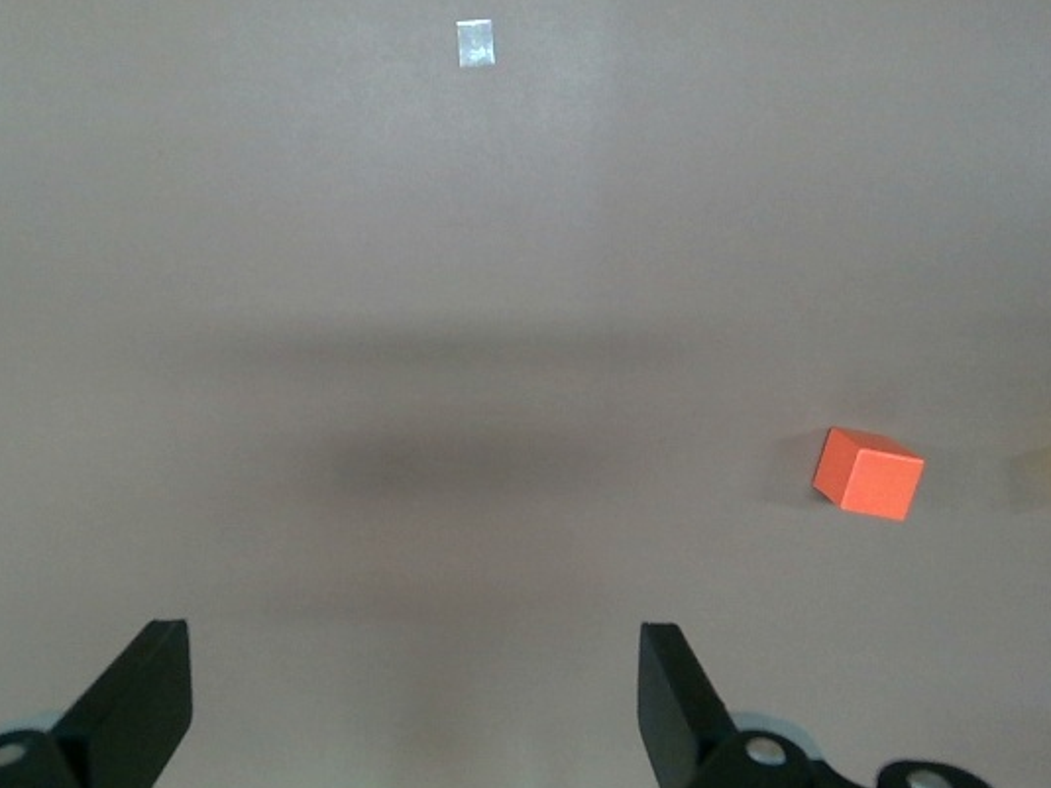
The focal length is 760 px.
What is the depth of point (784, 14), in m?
0.519
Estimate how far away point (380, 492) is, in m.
0.598
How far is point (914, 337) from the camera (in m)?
0.571
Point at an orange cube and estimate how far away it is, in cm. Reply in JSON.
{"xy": [867, 474], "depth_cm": 54.5}
